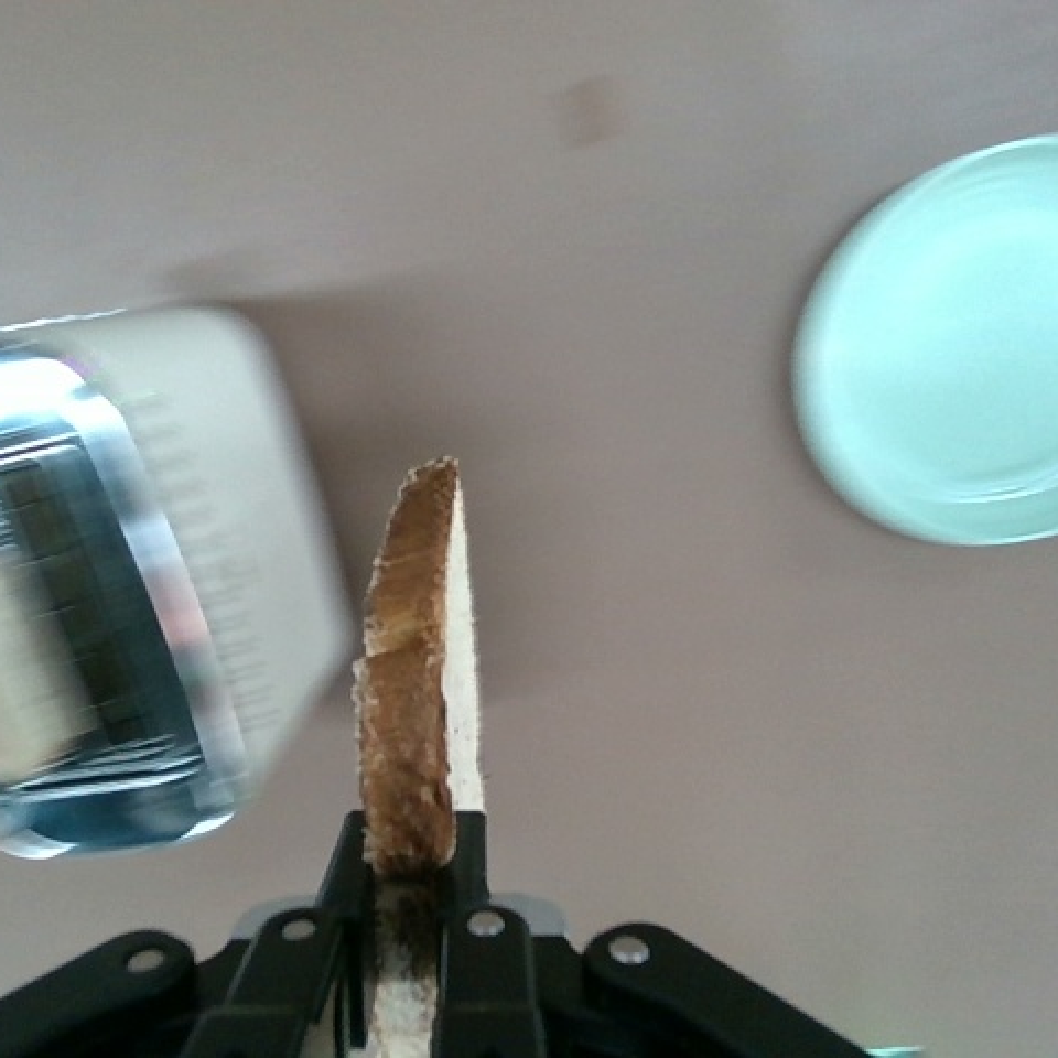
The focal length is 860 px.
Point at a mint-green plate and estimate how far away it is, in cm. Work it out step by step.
Pixel: (984, 336)
Edge pixels: (980, 153), (980, 543)
Size in the image = 543 - 153 = 390 px
Actual size ≈ 19.6 cm
Depth = focal length * actual size / size in the image = 860 * 19.6 / 390 = 43.2 cm
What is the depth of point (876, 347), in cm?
44.0
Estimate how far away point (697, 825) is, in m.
0.565
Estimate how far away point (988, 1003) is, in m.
0.575
